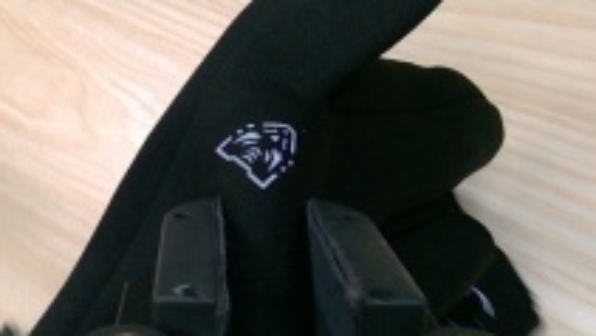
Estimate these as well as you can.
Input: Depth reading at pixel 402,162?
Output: About 13.9 centimetres.
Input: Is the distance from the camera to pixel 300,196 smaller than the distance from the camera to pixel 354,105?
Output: Yes.
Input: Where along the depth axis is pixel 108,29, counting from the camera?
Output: About 26.3 centimetres.
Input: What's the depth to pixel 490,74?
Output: About 23.3 centimetres.
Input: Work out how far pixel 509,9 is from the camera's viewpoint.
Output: About 24.9 centimetres.
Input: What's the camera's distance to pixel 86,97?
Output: About 24.4 centimetres.
